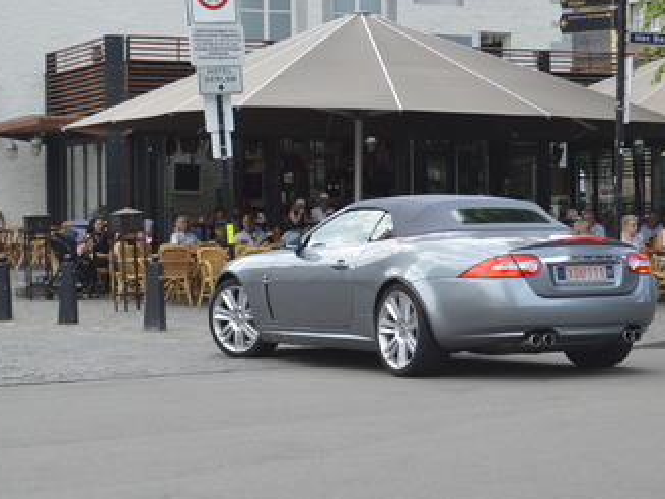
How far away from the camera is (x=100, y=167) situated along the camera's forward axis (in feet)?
109

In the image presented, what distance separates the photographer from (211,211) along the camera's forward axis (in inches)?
1288

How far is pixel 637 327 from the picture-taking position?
13772 millimetres

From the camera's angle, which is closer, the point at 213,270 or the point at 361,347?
the point at 361,347

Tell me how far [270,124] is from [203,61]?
388 inches

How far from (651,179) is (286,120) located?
11.6 m

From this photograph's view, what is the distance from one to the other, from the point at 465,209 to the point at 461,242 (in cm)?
83

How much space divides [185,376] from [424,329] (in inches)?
89.1

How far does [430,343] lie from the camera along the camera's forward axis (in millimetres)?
13395

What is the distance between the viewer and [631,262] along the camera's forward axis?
45.2 feet

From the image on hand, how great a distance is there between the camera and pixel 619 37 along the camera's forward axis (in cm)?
1733

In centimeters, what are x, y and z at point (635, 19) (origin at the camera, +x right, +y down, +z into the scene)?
(1339, -1016, 7789)

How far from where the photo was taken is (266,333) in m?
15.5

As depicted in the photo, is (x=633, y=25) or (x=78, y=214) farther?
(x=633, y=25)

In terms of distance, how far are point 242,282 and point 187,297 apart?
892cm

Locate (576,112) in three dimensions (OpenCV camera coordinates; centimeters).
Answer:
(325, -182, 2351)

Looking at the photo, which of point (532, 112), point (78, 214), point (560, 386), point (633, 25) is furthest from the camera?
point (633, 25)

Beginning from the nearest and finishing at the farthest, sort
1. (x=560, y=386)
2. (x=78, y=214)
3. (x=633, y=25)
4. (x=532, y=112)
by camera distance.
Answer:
(x=560, y=386), (x=532, y=112), (x=78, y=214), (x=633, y=25)

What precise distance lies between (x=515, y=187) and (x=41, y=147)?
9777 mm

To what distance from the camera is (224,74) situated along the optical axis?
1782 cm

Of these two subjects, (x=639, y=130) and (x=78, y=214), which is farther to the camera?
(x=78, y=214)

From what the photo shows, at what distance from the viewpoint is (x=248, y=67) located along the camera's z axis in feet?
79.4

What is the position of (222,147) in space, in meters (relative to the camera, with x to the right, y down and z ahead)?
(-1.14, -1.05, 18.18)
